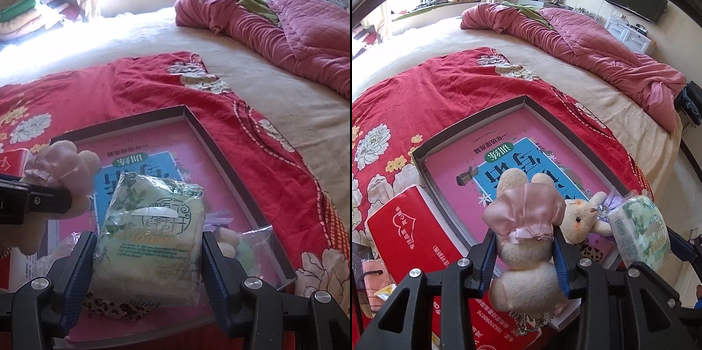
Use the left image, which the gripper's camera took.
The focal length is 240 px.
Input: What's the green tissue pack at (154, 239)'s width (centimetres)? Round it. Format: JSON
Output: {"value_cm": 5}
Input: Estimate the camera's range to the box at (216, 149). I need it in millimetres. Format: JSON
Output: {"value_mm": 300}
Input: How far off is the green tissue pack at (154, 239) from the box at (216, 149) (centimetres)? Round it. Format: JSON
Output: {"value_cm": 22}
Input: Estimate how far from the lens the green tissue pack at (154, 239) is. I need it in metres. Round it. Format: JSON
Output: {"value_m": 0.11}
